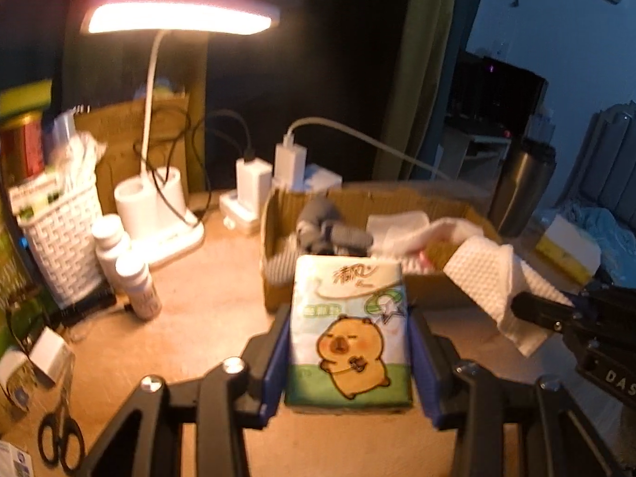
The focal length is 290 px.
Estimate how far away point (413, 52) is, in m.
0.748
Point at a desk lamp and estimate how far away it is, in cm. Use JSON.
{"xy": [158, 222], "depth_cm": 28.6}
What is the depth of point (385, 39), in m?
0.800
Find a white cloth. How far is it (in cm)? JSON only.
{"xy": [486, 269], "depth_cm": 18.1}
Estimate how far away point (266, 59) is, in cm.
65.2
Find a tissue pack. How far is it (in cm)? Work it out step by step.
Pixel: (348, 319)
Endpoints: (290, 331), (406, 336)
Size in the image = sqrt((406 - 290)**2 + (336 - 331)**2) = 116 px
Actual size ~ 4.3 cm
Distance = focal length * actual size / size in the image = 290 * 4.3 / 116 = 10.8 cm
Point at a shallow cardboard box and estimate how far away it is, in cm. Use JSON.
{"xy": [356, 203], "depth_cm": 33.9}
